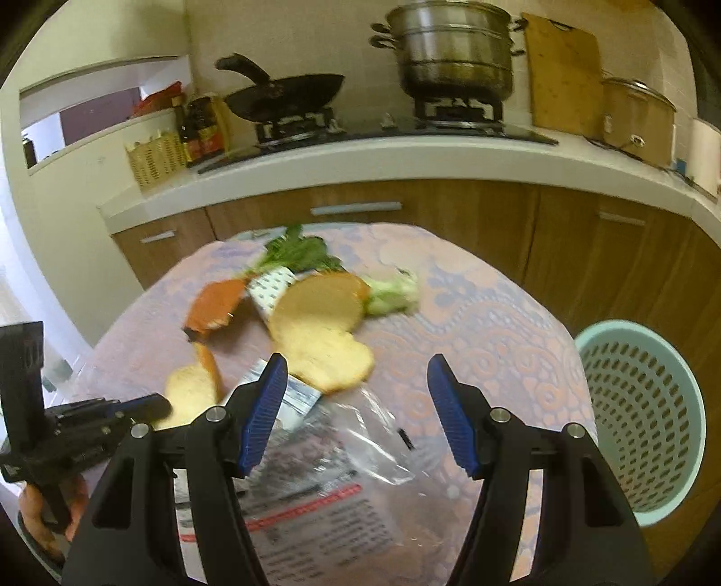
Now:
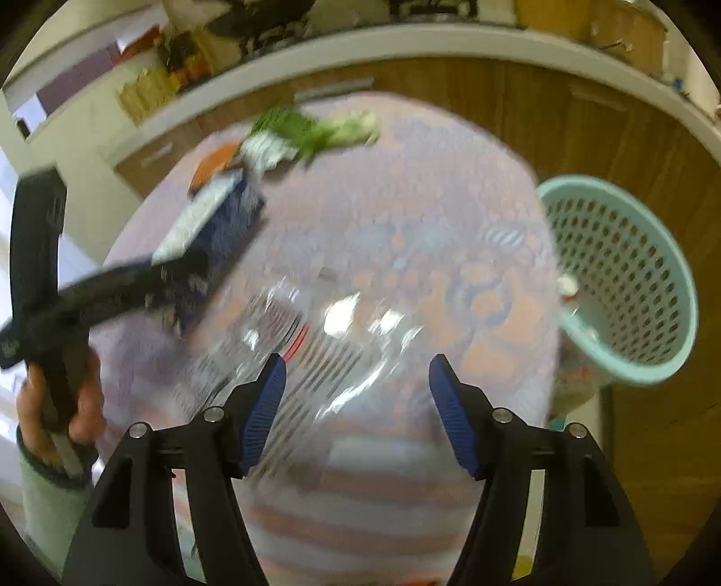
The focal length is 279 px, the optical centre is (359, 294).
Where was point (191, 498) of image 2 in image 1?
on the gripper
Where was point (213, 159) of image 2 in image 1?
[217, 295]
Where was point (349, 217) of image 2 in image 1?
[389, 425]
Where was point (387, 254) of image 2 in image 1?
[434, 479]
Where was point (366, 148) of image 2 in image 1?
[403, 315]
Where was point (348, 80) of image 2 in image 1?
[373, 199]
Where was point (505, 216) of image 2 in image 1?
[556, 420]
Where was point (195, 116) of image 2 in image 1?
[202, 207]
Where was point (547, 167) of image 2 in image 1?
[565, 293]
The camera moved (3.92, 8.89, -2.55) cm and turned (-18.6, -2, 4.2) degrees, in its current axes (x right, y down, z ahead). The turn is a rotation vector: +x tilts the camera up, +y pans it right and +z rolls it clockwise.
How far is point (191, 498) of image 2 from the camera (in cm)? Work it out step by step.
Match in image 1: it moves with the camera, so can't triangulate
Depth ≈ 4.2 cm
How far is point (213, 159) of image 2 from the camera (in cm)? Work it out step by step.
Match in image 1: (217, 295)
Lens distortion: too large to triangulate
Depth ≈ 26.6 cm
